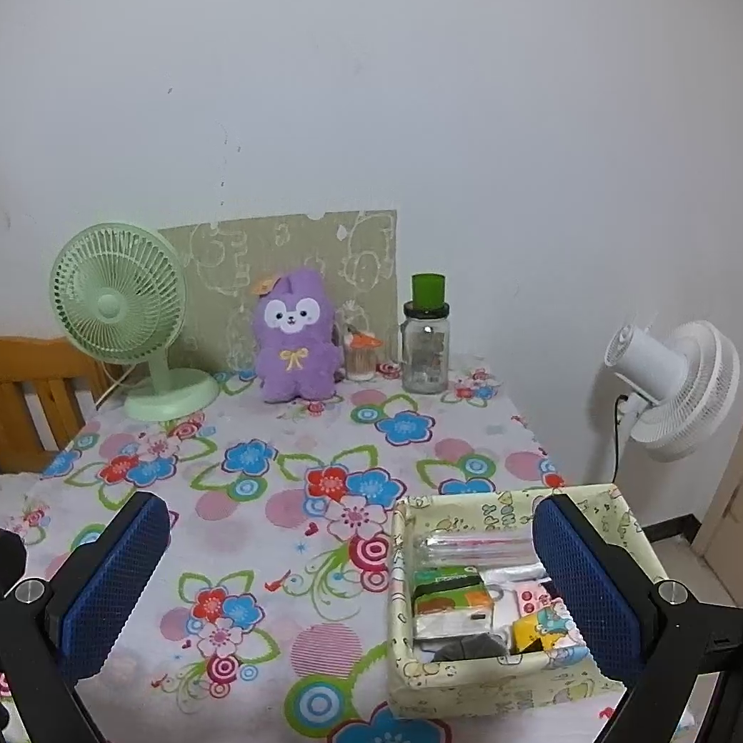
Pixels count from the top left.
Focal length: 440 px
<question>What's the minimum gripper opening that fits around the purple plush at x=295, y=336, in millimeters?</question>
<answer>My estimate is 128 mm.</answer>
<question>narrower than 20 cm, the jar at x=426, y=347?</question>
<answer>Yes</answer>
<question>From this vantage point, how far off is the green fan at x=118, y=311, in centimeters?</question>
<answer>The green fan at x=118, y=311 sits about 54.5 cm away.</answer>
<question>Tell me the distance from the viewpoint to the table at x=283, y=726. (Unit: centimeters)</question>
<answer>Roughly 24.3 cm.</answer>
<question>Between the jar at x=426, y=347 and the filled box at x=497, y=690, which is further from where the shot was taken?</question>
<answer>The more distant is the jar.</answer>
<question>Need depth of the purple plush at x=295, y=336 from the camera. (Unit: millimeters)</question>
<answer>It's about 693 mm away.</answer>
